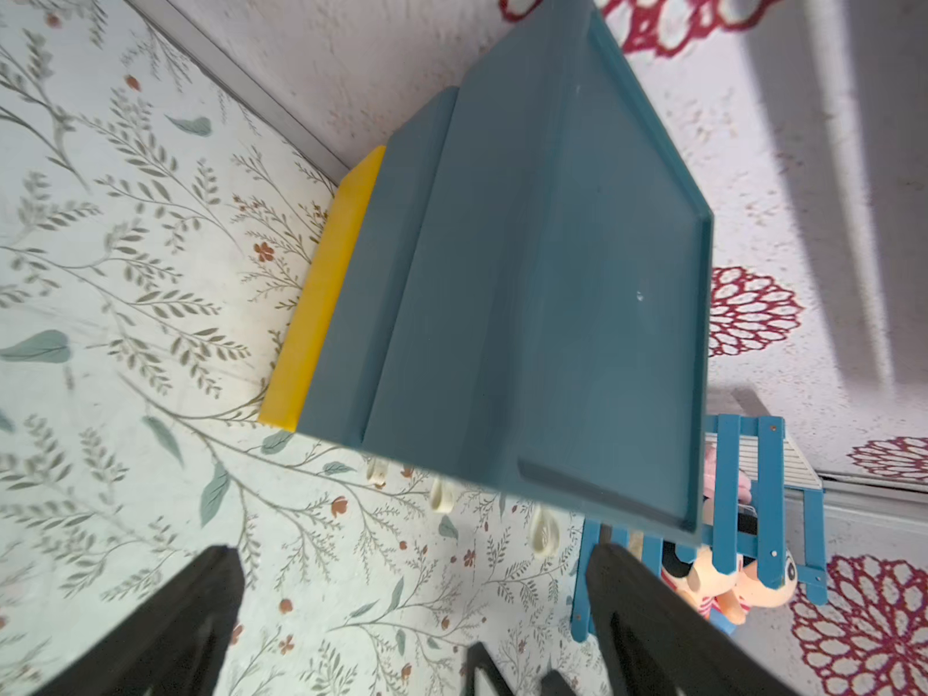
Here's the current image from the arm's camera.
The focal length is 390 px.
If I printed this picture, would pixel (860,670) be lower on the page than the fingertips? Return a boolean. true
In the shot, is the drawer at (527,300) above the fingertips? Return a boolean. true
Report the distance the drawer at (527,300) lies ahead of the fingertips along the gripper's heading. about 2.6 in
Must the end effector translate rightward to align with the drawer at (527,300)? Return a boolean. true
